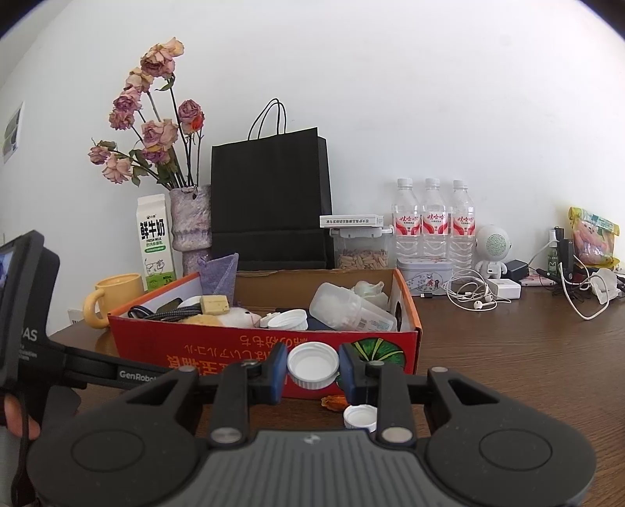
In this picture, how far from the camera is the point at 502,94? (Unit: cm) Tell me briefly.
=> The point at 502,94 sits about 48.6 cm away.
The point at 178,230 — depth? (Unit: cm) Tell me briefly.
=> About 61.0 cm from the camera.
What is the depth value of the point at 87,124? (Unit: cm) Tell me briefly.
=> Around 74.6 cm.
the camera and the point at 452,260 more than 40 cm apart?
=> Yes
